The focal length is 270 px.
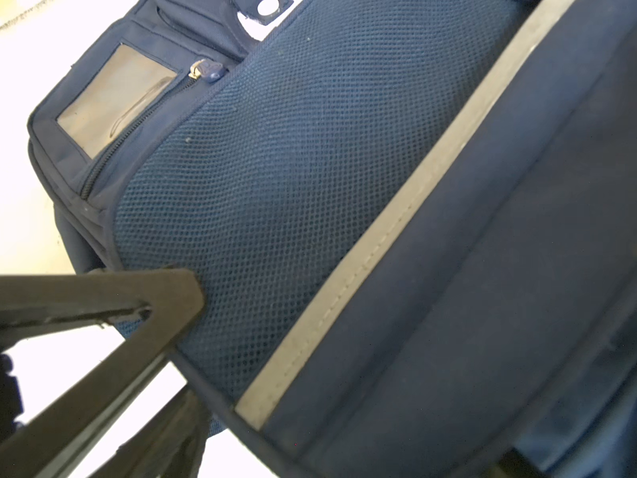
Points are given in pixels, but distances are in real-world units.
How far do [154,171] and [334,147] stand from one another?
0.07 m

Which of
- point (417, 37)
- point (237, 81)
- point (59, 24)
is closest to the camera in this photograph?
point (417, 37)

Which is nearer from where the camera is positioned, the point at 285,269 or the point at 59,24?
the point at 285,269

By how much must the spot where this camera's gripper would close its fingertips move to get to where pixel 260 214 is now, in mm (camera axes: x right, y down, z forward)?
(-20, -57, 3)

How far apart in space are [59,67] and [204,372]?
0.42m

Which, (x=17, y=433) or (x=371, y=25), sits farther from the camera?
(x=371, y=25)

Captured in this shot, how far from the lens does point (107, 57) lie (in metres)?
0.21

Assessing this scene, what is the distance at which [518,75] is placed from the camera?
2.96 inches

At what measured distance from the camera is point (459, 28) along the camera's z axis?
0.10 m

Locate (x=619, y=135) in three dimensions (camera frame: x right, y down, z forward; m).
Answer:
(0.075, -0.024, 0.065)

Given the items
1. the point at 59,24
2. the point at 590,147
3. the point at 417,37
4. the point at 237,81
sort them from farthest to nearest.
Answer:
the point at 59,24
the point at 237,81
the point at 417,37
the point at 590,147

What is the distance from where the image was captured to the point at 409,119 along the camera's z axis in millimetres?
92

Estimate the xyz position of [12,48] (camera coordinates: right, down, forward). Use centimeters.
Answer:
(-39.7, -23.0, 34.1)

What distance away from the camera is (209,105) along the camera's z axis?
0.12 meters

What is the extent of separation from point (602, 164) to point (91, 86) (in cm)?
30.7

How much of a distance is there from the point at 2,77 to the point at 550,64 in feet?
1.81

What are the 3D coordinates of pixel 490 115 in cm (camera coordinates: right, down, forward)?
(4.9, -3.3, 7.5)

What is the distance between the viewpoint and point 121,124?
189mm

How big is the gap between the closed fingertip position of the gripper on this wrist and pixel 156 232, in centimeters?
8.1

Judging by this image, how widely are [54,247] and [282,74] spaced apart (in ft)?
1.01

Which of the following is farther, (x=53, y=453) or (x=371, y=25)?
(x=371, y=25)

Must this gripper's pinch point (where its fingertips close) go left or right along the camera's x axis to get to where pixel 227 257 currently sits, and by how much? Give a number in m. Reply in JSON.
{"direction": "left", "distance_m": 0.032}

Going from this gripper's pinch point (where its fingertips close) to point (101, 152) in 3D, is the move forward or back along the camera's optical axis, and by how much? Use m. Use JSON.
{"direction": "forward", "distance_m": 0.089}

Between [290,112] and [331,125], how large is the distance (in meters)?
0.02

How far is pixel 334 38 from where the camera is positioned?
11.2 centimetres

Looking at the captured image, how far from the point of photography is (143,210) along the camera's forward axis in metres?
0.11

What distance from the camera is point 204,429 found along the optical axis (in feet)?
0.29
